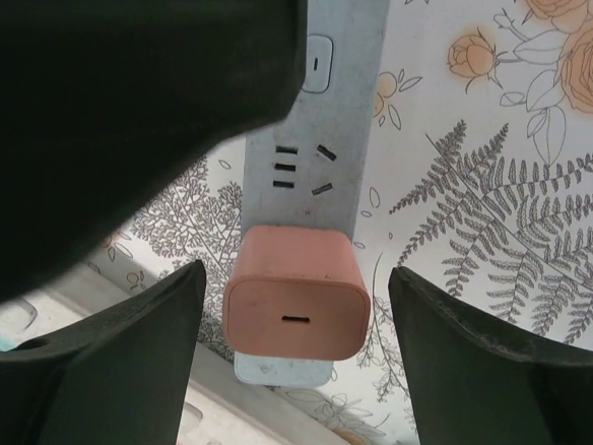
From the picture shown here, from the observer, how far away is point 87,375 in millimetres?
68

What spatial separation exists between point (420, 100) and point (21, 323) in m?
0.19

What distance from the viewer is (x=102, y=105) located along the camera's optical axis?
0.05 m

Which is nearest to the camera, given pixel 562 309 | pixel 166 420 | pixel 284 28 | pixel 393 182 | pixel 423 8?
pixel 284 28

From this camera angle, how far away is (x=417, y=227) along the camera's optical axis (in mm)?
184

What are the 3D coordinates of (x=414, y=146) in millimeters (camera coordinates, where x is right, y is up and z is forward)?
(51, 33, 171)

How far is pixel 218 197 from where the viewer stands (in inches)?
6.99

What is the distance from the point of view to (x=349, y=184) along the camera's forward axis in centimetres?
14.8

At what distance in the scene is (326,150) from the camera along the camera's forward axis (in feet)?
0.47

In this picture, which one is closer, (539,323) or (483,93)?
(483,93)

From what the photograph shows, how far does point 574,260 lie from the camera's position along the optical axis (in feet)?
0.62

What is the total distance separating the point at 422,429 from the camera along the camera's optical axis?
0.11 m

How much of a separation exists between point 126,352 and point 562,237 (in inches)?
7.58

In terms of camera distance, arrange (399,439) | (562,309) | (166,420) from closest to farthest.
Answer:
1. (166,420)
2. (562,309)
3. (399,439)

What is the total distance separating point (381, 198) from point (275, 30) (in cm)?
12.3

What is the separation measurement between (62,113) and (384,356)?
19.8cm

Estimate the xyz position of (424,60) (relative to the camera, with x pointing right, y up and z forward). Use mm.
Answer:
(52, 65, 159)

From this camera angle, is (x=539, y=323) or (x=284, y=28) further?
(x=539, y=323)

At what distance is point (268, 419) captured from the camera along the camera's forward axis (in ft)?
0.63

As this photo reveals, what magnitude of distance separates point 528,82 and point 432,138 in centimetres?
4.4

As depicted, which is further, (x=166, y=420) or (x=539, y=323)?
(x=539, y=323)

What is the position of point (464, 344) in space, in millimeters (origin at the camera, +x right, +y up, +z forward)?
(34, -25, 79)

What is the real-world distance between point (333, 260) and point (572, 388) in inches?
3.15
